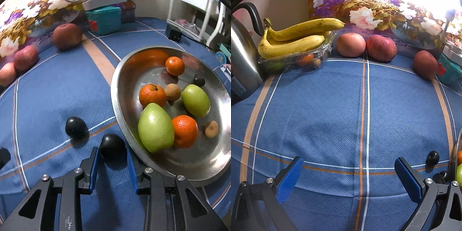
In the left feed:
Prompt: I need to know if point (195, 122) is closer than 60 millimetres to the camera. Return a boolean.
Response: False

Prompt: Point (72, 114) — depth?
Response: 146 millimetres.

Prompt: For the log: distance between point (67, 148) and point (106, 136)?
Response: 57 millimetres.

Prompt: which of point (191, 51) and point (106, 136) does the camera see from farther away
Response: Point (191, 51).

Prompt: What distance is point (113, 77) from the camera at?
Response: 132 millimetres.

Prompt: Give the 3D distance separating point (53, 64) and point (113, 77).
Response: 168 millimetres.

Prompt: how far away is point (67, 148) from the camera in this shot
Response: 128 millimetres.

